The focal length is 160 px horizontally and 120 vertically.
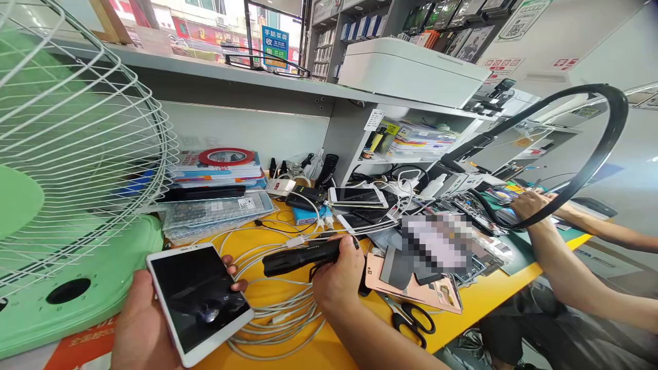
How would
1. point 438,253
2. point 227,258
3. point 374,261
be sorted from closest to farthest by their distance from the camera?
point 227,258 < point 374,261 < point 438,253

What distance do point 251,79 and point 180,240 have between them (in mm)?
381

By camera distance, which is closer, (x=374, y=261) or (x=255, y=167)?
(x=374, y=261)

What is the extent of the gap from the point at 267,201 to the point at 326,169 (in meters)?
0.186

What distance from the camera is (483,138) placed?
1.653 ft

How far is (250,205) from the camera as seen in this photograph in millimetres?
374

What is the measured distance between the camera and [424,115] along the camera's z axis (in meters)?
0.482

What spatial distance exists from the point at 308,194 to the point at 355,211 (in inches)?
5.25

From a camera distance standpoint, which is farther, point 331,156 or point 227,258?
point 331,156

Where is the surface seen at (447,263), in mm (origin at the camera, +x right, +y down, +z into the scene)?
(261, 226, 355)

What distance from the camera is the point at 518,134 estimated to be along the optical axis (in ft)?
1.760

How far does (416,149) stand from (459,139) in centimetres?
16.7

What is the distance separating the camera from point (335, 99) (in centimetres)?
42.8

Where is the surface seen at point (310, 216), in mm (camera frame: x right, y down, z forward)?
(-37, 98, 386)

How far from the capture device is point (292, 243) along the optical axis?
33.6 centimetres

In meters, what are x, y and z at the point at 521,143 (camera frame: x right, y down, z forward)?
(0.881, -0.247, 0.745)

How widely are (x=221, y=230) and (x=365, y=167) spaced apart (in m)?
0.477

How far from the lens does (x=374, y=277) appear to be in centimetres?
28.0

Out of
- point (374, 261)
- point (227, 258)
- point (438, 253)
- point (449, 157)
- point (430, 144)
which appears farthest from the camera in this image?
point (449, 157)

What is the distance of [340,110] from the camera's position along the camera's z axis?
429 mm

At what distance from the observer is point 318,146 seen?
0.528 m

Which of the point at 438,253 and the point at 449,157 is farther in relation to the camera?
the point at 449,157

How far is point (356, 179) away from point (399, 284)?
42.0 centimetres
